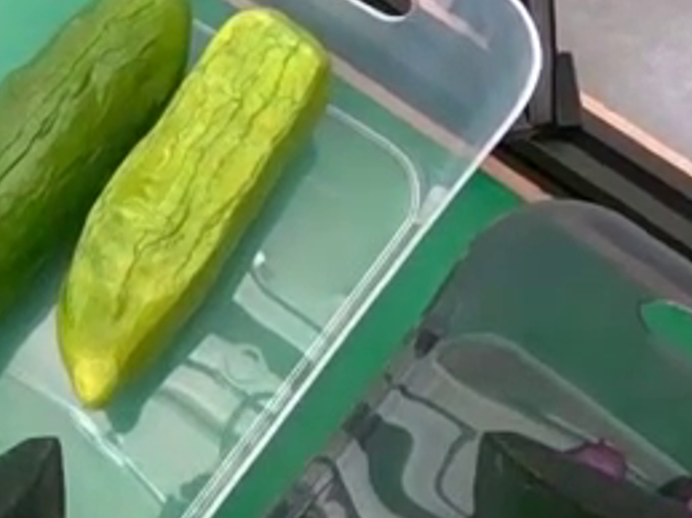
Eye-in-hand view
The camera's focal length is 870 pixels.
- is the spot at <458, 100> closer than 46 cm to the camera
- Yes.
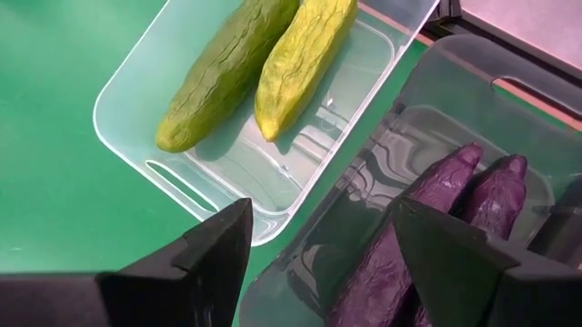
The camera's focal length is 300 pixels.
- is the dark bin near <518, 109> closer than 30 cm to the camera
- Yes.
